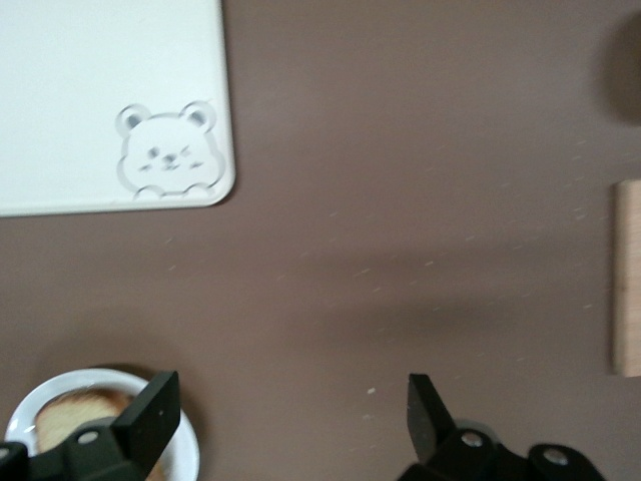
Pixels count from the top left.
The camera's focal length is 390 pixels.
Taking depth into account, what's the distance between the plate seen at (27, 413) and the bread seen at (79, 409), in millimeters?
Approximately 92 mm.
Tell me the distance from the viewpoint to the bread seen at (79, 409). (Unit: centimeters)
It's 42.1 cm away.
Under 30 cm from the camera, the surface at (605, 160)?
no
